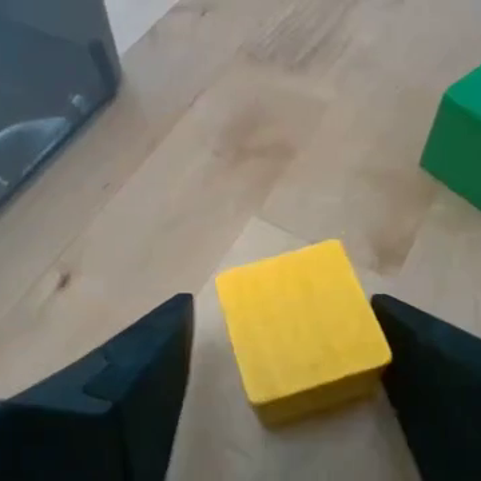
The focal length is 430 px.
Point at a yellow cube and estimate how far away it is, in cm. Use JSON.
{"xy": [311, 352], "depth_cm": 8.4}
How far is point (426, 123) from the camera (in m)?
0.150
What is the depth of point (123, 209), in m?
0.146
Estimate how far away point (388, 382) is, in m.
0.094
